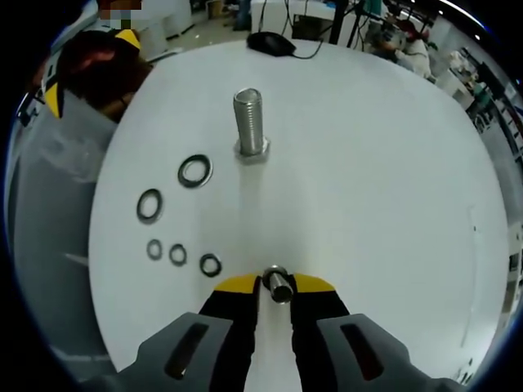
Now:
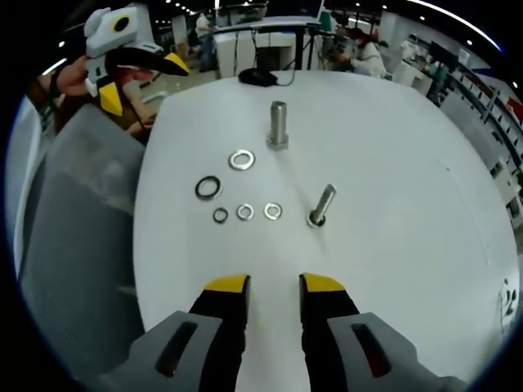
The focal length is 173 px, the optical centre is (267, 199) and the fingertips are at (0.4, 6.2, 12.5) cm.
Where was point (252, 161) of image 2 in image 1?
[210, 175]
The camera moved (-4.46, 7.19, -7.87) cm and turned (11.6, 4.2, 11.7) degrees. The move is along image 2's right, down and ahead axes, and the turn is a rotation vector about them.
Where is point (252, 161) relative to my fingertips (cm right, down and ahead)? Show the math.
Match in image 1: (210, 175)
Lens distortion: small
Corrected for the turn = (210, 175) rotated by (-11.6, -4.2, -11.7) degrees = (195, 223)
Shift in y = 223 - 161 = 62 px
Pixels from centre = 223 - 199 = 24 px
Depth = (focal length × move down - pixels from centre × move ahead) / shift = (173 × 7.19 - 24 × (-7.87)) / 62 = (1243.87 - (-188.88)) / 62 = 1432.75 / 62 = 23.1 cm
Right of the camera = (x - centre x) × depth / focal length = (252 - 267) × 23.1 / 173 = -2.0 cm
Down from the camera = (y - centre y) × depth / focal length = (161 - 199) × 23.1 / 173 = -5.1 cm
Offset = (right, down, depth) - fingertips = (-2.0, -5.1, 23.1) - (0.4, 6.2, 12.5) = (-2.4, -11.3, 10.6) cm
Would the fingertips close on that exact spot? no
